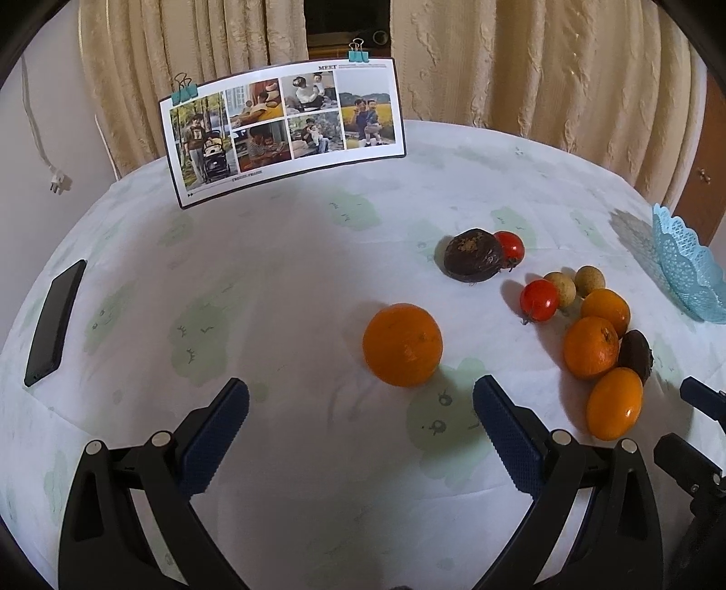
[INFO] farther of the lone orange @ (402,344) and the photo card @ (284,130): The photo card
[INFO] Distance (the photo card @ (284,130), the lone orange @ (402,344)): 288 millimetres
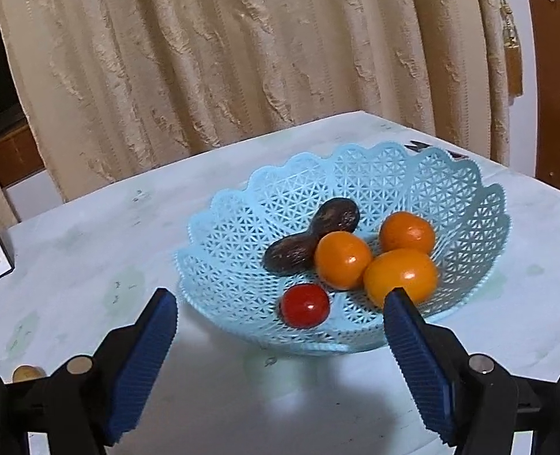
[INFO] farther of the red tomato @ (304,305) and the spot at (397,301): The red tomato @ (304,305)
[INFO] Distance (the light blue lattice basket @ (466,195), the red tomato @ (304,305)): 140 millimetres
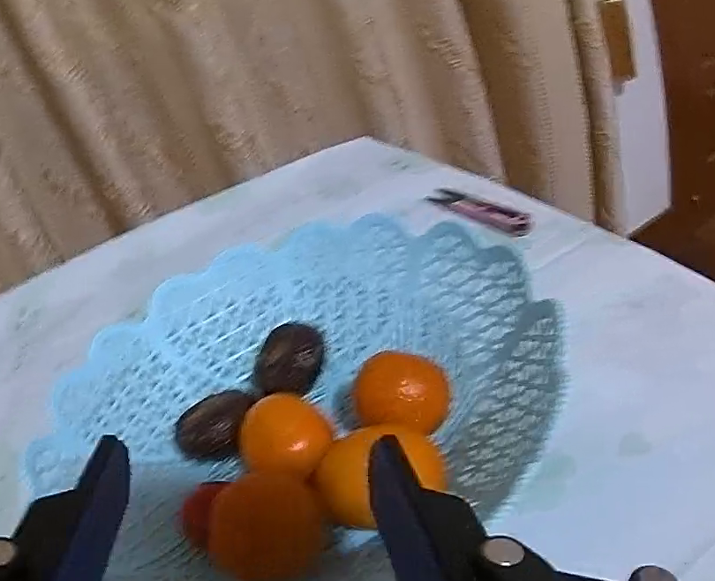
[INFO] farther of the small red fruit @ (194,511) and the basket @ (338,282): The basket
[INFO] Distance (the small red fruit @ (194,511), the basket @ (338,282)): 142 millimetres
